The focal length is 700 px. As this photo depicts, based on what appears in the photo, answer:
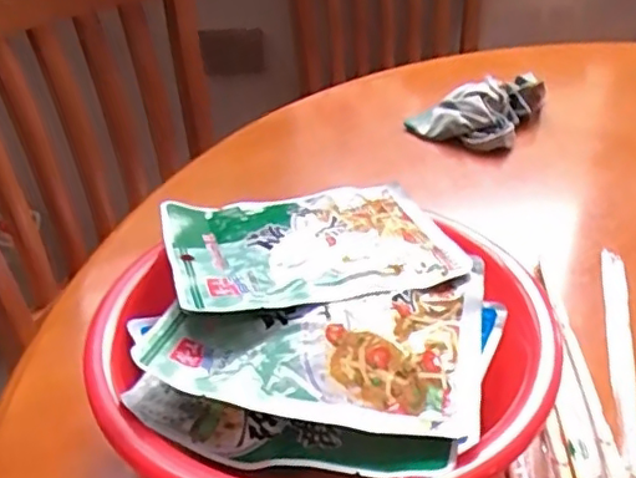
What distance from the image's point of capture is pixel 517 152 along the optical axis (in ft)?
2.21

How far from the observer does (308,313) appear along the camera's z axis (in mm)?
342

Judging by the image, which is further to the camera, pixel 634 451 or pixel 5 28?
pixel 5 28

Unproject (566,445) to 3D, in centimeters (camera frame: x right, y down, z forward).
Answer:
(13.4, 11.1, 37.1)

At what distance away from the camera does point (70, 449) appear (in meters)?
0.38

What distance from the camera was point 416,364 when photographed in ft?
1.04

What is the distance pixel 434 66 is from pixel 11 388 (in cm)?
63.6

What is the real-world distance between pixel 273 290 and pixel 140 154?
0.91 metres

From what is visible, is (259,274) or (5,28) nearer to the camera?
(259,274)

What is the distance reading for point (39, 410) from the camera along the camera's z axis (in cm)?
40.4

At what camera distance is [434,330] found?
336 millimetres

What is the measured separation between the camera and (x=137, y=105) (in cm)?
106.5

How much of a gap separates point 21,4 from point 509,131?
0.57 m

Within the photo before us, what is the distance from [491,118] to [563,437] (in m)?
0.38

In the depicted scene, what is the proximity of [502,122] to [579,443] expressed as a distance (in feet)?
1.27

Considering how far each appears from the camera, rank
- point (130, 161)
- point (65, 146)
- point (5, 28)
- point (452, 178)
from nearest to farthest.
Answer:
point (452, 178) < point (5, 28) < point (65, 146) < point (130, 161)

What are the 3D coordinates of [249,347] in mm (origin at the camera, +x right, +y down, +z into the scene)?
(-32, 51, 334)

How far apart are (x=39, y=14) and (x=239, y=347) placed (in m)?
0.68

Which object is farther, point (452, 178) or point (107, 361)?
point (452, 178)

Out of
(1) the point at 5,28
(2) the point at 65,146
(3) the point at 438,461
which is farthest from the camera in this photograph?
(2) the point at 65,146

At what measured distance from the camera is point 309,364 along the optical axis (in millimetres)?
321

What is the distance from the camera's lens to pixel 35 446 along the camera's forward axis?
0.39 meters

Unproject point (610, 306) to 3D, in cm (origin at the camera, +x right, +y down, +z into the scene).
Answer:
(19.8, 4.6, 46.6)
